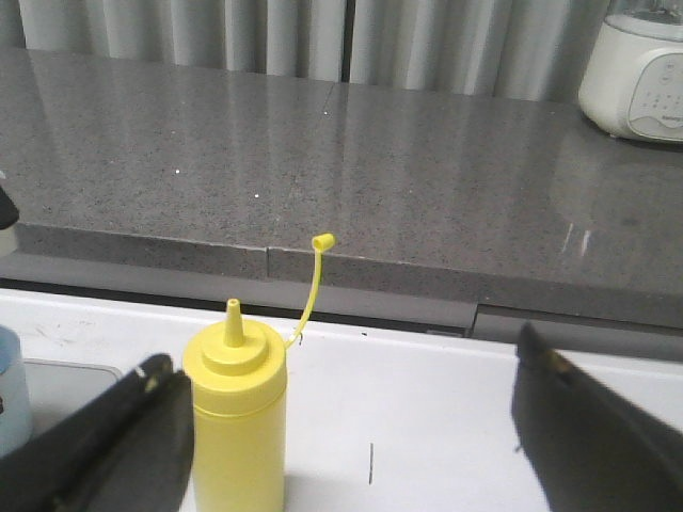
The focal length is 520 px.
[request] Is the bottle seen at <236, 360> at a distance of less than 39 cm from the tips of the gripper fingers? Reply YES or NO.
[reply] YES
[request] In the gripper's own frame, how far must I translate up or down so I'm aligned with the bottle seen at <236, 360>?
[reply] 9.1 cm down
